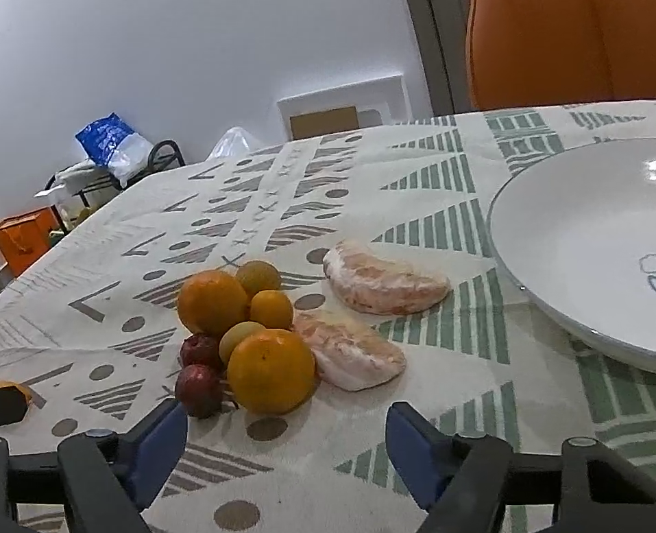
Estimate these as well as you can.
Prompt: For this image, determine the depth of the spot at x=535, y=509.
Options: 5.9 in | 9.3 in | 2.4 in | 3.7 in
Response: 5.9 in

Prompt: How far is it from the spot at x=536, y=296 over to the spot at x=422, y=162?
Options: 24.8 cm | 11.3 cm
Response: 24.8 cm

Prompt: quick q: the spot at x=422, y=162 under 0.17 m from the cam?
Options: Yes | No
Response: No

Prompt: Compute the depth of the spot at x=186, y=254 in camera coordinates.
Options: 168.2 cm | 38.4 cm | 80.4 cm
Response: 38.4 cm

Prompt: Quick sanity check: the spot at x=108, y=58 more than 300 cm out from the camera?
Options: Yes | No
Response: No

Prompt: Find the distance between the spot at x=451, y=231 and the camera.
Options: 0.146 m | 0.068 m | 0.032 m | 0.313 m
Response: 0.313 m

